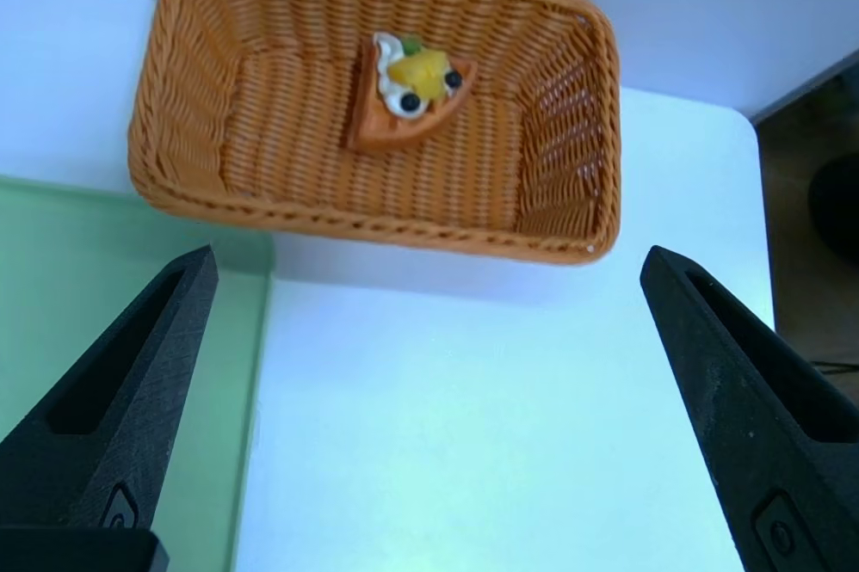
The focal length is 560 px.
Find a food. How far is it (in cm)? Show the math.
Position in the image: (414, 80)
Edge pixels: (358, 89), (461, 106)
Span in pixels = √((461 − 358)² + (106 − 89)²) = 104 px
Actual span ≈ 7.2 cm
Distance from the camera = focal length × actual span ÷ span in pixels = 560 × 7.2 ÷ 104 = 38.8 cm
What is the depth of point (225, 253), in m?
0.389
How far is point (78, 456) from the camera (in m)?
0.068
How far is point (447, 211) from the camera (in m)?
0.416
